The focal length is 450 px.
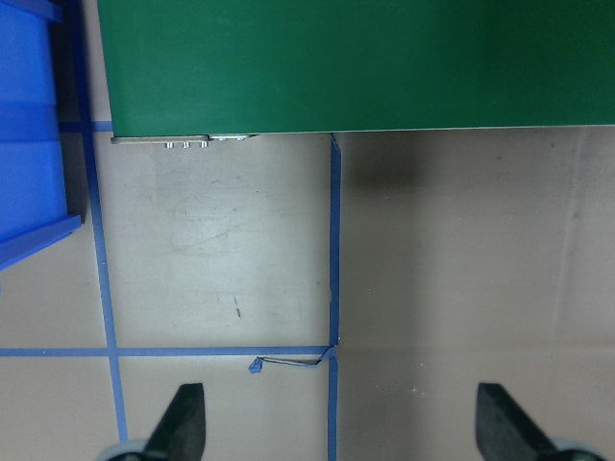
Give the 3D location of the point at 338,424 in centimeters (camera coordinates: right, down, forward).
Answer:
(3.3, 21.9, 50.7)

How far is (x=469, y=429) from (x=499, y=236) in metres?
0.229

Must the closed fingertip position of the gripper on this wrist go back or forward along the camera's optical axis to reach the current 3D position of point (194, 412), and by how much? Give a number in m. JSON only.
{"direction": "back", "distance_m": 0.028}

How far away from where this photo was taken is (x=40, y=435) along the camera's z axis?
507mm

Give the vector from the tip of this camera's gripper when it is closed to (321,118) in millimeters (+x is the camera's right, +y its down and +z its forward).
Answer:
(-3, -148, 195)

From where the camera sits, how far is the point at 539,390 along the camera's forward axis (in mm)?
499

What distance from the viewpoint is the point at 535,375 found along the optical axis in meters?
0.495

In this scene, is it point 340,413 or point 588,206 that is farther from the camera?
point 340,413

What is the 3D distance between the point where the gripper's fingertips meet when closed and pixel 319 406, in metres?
0.368

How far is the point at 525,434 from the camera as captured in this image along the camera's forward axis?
113 millimetres

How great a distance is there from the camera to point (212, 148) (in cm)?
43.3

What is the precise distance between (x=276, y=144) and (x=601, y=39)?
0.282 m

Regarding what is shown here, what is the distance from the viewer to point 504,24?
34.2 centimetres

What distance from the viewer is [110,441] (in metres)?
0.509

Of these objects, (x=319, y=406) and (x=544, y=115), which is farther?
(x=319, y=406)

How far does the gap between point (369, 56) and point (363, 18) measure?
0.027m

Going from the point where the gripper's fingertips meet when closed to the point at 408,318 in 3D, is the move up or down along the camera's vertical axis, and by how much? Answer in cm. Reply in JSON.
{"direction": "down", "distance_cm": 3.5}

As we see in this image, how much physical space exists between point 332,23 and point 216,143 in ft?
0.523

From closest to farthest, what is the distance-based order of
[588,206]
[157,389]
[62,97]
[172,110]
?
[172,110], [62,97], [588,206], [157,389]

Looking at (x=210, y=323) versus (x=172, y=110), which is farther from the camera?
(x=210, y=323)

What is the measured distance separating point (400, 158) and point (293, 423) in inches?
12.43

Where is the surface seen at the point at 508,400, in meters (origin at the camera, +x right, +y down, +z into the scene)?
(0.059, 0.050, 0.132)

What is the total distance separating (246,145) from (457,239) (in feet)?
0.766

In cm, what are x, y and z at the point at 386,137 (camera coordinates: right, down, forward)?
(7.4, -9.2, 43.2)

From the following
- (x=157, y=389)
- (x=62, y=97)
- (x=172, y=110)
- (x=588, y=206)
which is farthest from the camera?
(x=157, y=389)

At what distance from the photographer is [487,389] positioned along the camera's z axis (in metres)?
0.138

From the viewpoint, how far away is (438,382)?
49.6cm
